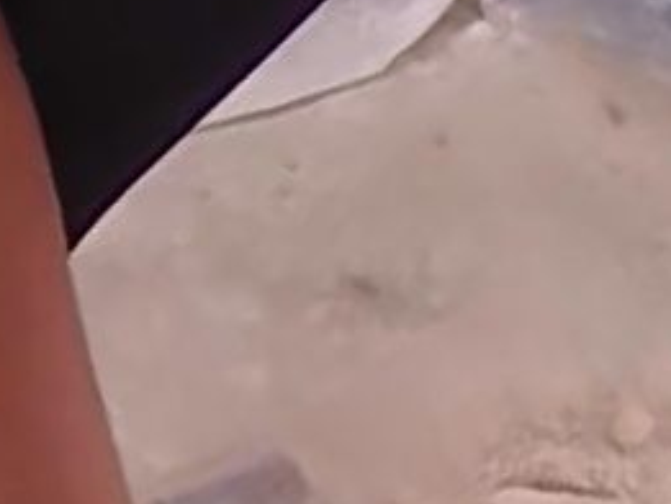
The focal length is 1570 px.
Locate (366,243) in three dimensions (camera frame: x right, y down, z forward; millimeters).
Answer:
(15, -4, 753)

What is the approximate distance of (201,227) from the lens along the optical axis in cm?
75.7

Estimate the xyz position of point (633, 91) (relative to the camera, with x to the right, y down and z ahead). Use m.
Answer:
(0.167, -0.090, 0.872)

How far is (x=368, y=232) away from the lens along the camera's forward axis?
0.761 metres

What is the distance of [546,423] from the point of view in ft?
2.122

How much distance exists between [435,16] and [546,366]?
32.7 centimetres

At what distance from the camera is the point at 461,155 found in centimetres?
82.8

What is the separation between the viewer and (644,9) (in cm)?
93.3

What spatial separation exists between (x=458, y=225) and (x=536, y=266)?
0.049m

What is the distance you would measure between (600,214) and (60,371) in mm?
470

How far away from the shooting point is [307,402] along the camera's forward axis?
0.662 m

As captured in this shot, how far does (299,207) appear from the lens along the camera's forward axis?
0.769m

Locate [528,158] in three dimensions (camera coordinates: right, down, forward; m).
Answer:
(0.103, -0.050, 0.831)

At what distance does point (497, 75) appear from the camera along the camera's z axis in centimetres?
88.9

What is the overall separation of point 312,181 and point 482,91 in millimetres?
140

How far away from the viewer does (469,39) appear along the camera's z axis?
3.010 feet
